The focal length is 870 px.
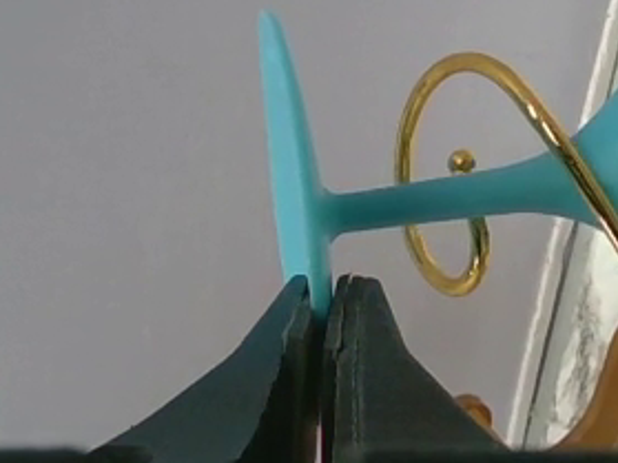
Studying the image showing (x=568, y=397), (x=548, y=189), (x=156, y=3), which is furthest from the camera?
(x=568, y=397)

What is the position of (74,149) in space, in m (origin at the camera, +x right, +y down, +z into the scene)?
(-0.132, -0.047, 0.499)

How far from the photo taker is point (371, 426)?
0.278ft

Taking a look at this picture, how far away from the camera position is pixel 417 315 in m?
0.66

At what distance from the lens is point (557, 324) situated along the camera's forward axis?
687 millimetres

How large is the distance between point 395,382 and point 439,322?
1.917 feet

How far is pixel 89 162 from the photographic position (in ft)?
1.66

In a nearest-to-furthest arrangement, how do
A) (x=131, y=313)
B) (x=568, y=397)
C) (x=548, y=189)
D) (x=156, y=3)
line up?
(x=548, y=189) < (x=156, y=3) < (x=131, y=313) < (x=568, y=397)

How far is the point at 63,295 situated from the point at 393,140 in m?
0.23

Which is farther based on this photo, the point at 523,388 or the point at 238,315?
the point at 523,388

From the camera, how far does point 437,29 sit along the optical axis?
556 millimetres

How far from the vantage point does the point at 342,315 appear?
0.12 meters

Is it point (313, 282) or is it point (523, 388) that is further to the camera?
point (523, 388)

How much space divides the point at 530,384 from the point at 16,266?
0.43m

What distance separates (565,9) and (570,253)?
189mm

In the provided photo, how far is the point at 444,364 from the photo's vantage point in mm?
694

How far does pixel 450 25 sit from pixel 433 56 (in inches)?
0.91

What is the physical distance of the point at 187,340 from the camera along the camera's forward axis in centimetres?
58.8

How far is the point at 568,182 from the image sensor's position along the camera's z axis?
15.7 cm

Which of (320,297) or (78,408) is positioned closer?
(320,297)

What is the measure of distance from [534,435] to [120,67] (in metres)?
0.46

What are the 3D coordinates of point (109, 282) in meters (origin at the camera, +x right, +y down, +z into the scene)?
(-0.122, 0.031, 0.546)

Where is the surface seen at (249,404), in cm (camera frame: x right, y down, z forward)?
(-0.6, 1.8, 9.2)
